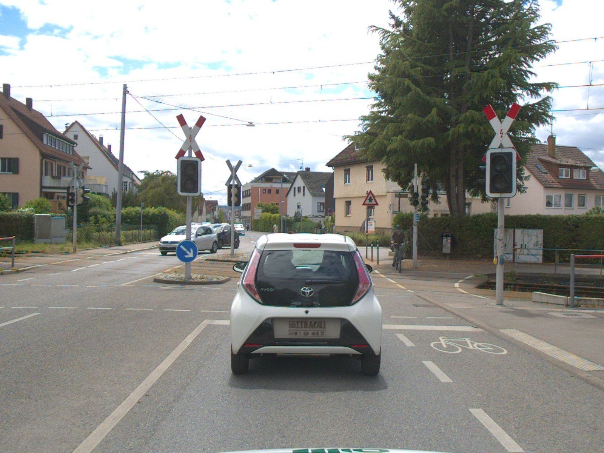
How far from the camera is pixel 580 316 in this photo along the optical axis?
11.3 m

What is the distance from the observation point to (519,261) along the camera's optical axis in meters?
25.9

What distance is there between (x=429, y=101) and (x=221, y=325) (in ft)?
58.4

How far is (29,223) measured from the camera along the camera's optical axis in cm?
3291

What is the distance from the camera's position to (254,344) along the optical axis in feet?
20.0

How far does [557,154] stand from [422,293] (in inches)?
2101

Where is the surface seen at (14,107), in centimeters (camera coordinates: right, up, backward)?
(-2727, 1079, -5806)

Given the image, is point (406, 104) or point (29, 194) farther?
point (29, 194)

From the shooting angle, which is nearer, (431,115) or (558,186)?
(431,115)

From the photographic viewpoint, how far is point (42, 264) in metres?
23.4

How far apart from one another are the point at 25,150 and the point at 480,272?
43908 mm

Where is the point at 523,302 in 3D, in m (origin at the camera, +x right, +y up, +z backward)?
(5.07, -1.65, -13.93)

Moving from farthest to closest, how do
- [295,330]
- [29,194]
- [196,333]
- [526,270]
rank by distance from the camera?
[29,194]
[526,270]
[196,333]
[295,330]

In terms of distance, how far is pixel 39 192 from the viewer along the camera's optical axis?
175 ft

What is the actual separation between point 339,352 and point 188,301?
7173 mm

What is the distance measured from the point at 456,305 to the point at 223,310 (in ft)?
16.2

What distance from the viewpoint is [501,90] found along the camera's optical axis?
27.5 meters

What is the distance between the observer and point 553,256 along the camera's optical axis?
25.9 m

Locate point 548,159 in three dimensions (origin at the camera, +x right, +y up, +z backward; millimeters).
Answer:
(24543, 6396, -60301)

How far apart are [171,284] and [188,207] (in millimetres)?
59467

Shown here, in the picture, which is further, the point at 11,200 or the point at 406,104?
the point at 11,200

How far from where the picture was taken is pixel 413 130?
25073 millimetres

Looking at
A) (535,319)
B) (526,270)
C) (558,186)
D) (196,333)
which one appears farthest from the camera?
(558,186)
